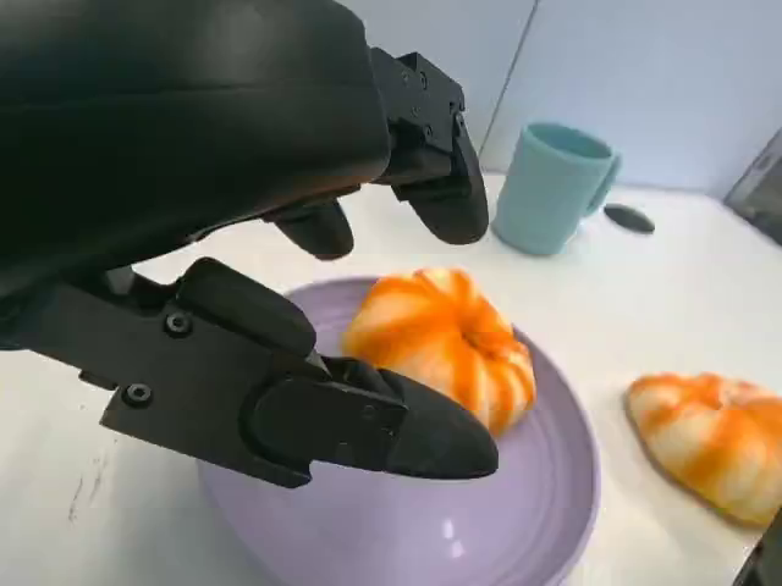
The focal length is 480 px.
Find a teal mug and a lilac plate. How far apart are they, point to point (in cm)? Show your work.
Teal mug: at (557, 189), depth ≈ 37.7 cm
Lilac plate: at (538, 513), depth ≈ 23.6 cm
Gap in the image plane ≈ 20.0 cm
Depth gap = 37.7 - 23.6 = 14.1 cm
Distance = √(gap in the image plane² + depth gap²) = √(20.0² + 14.1²) = 24.5 cm
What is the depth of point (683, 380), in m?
0.290
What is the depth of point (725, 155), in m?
0.575
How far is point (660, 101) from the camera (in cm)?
50.2
